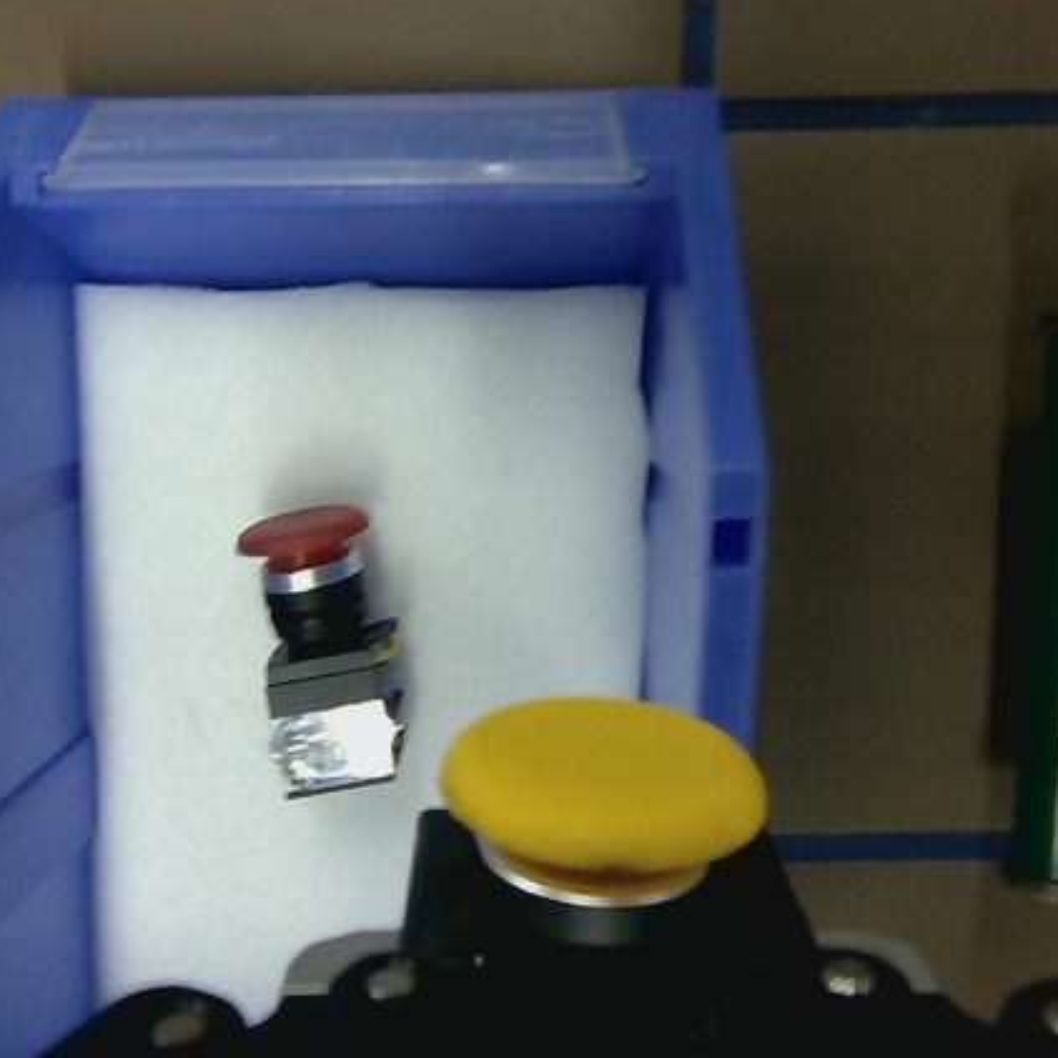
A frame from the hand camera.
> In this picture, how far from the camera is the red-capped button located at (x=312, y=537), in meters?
0.316 meters
